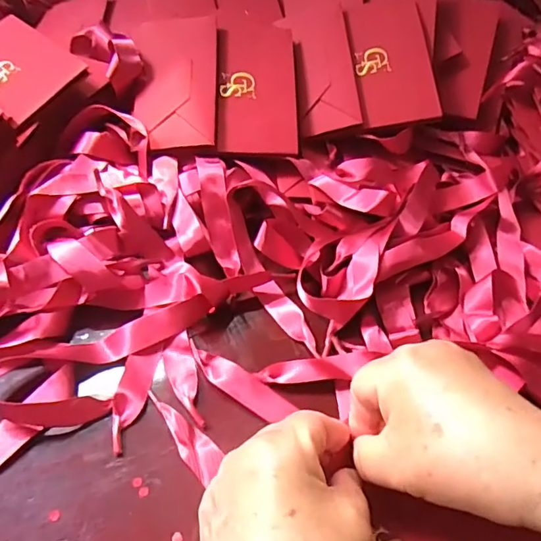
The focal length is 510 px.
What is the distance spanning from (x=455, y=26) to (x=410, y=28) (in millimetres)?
61

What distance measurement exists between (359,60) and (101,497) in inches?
16.70

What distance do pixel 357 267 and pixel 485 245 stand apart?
0.116 metres

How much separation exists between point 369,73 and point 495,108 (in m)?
0.140

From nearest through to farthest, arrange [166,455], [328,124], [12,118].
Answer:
1. [166,455]
2. [12,118]
3. [328,124]

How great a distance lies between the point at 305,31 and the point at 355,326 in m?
0.302

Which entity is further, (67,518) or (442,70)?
(442,70)

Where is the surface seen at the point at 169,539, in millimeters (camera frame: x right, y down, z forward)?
(-53, 142, 268)

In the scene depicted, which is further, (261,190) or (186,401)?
(261,190)

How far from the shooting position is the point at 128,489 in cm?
28.3

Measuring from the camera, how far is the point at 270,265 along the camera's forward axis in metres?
0.407

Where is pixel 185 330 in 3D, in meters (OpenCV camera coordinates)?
(-0.059, 0.041, 0.352)

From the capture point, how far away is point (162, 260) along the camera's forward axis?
1.291 feet

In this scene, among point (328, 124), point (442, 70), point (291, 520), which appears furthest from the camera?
point (442, 70)

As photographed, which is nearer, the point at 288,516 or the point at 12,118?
the point at 288,516

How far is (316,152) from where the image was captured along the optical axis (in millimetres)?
462

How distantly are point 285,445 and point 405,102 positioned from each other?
35.2 centimetres

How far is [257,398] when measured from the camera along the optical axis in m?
0.322

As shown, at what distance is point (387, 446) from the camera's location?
240 millimetres

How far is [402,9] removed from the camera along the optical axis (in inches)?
19.61

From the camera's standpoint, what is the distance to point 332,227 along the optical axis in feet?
1.392

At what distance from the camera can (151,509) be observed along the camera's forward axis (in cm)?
27.8

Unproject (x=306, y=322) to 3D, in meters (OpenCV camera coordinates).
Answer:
(0.026, 0.038, 0.368)
